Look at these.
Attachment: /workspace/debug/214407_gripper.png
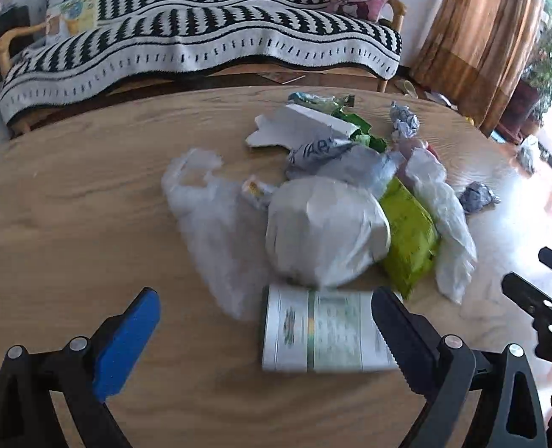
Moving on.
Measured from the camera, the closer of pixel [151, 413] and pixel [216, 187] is pixel [151, 413].
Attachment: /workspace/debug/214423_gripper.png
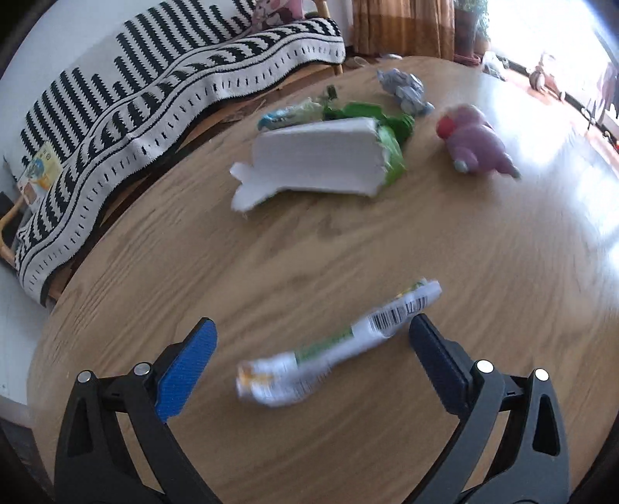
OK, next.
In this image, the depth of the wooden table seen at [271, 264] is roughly 149mm.
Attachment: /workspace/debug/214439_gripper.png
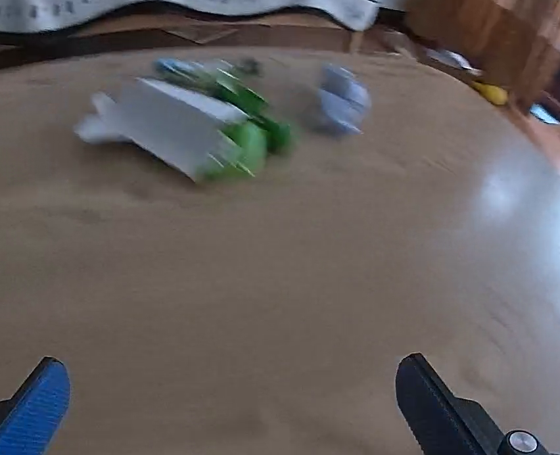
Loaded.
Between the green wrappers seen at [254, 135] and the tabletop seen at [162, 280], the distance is 118mm.
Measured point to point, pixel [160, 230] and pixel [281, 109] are 173mm apart.
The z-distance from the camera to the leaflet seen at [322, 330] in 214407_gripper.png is 154mm.
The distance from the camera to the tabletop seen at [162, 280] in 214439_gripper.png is 213mm.
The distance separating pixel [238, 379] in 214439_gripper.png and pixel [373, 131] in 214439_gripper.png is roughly 261mm.
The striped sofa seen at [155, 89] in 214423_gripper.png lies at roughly 517mm from the camera.
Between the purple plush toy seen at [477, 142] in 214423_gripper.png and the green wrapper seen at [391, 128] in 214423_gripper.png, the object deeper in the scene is the green wrapper.
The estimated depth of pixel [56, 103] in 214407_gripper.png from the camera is 578mm.
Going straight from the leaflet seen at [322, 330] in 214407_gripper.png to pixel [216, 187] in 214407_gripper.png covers 131mm.
